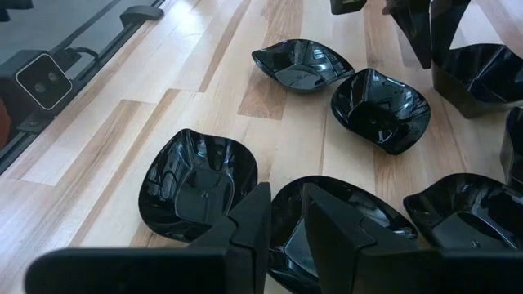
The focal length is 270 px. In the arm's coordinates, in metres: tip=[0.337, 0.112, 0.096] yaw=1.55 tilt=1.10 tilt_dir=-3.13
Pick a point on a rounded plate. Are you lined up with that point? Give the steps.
Rounded plate: at (299, 247)
Where the gripper would land if lowered vertically: (286, 258)
Offset right in the picture ≈ 0.010 m
Offset up in the picture ≈ 0.009 m
Picture right, in the arm's axes = (cos(yaw), sin(yaw)) = (cos(1.55), sin(1.55)) = (0.021, 1.000)
Picture up, in the arm's axes = (-sin(yaw), cos(yaw)) = (-1.000, 0.021)
Move = offset right × picture right + offset up × picture up = 0.010 × (0.021, 1.000) + 0.009 × (-1.000, 0.021) = (-0.009, 0.010) m
New position = tip + move = (0.337, 0.112) + (-0.009, 0.010) = (0.328, 0.122) m
Distance to move = √((-0.009)² + 0.010²) = 0.013 m
Lined up (within 0.02 m)? 0.013 < 0.02, so yes
